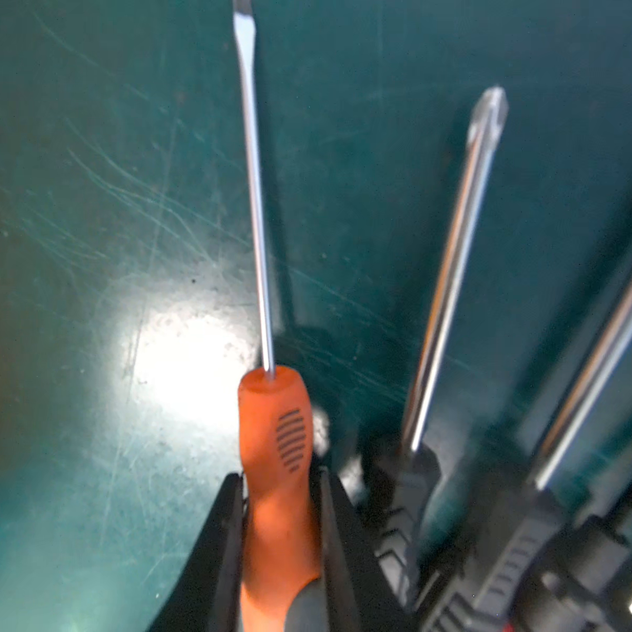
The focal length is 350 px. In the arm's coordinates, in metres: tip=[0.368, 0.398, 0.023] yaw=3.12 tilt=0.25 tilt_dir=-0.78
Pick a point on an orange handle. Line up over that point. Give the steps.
Orange handle: at (280, 534)
Spot straight below the gripper: (267, 510)
Offset right in the image ≈ 0.006 m
Offset up in the image ≈ 0.007 m (measured parallel to the ground, though from here the point appears below the landing spot)
Image right, in the arm's axes = (cos(yaw), sin(yaw)) = (cos(3.12), sin(3.12)) = (-1.000, 0.022)
Image up, in the arm's axes = (-sin(yaw), cos(yaw)) = (-0.022, -1.000)
Move = offset right * image right + offset up * image up = 0.006 * (-1.000, 0.022) + 0.007 * (-0.022, -1.000) = (-0.006, -0.007) m
New position = tip + move = (0.368, 0.398) + (-0.006, -0.007) = (0.362, 0.391) m
Length of the move = sqrt((-0.006)^2 + (-0.007)^2) = 0.009 m
Already lined up (within 0.02 m)? 0.009 < 0.02, so yes
